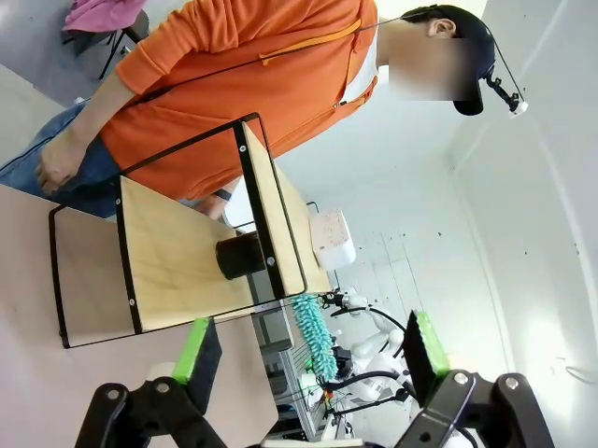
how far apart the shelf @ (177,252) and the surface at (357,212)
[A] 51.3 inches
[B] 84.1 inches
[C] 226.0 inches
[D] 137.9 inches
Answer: D
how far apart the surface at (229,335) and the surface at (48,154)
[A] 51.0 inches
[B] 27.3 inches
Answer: B
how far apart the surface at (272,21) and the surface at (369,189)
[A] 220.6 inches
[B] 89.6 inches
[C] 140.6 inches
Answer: C
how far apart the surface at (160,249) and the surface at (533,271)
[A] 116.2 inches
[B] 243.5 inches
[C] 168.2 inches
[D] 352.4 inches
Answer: A
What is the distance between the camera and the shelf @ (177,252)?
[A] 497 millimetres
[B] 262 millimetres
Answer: A
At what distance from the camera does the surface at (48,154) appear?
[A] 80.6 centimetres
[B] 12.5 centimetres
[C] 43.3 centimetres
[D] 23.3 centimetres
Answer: C
